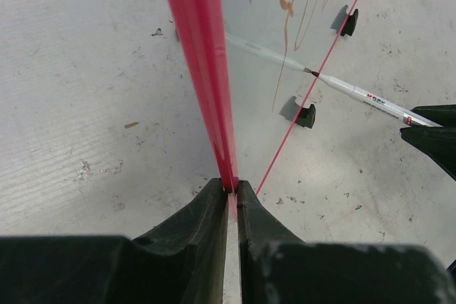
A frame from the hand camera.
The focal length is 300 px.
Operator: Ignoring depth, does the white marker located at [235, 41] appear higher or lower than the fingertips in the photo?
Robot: higher
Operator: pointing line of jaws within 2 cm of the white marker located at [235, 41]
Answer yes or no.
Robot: no
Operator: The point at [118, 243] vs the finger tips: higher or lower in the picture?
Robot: lower
